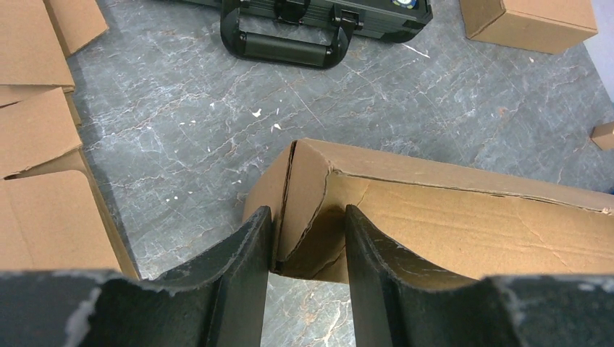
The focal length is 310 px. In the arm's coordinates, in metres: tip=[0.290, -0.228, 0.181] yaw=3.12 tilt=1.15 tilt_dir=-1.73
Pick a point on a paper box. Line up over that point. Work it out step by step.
Paper box: at (39, 136)
Where the gripper would land: (307, 213)
Gap right in the image ≈ -0.181 m
Gap up in the image ≈ 0.072 m
Image right, in the arm's axes = (cos(yaw), sin(yaw)) = (cos(3.12), sin(3.12)) = (-1.000, 0.022)
Image up, in the arm's axes = (-sin(yaw), cos(yaw)) = (-0.022, -1.000)
Move = gap right * image right + gap up * image up = -0.181 * (-1.000, 0.022) + 0.072 * (-0.022, -1.000) = (0.179, -0.076) m
Target = tip + move = (0.290, -0.228) + (0.179, -0.076) = (0.469, -0.304) m
Length of the move = sqrt(0.179^2 + (-0.076)^2) = 0.194 m
Lined up already (within 0.02 m)? 0.194 >= 0.02, so no
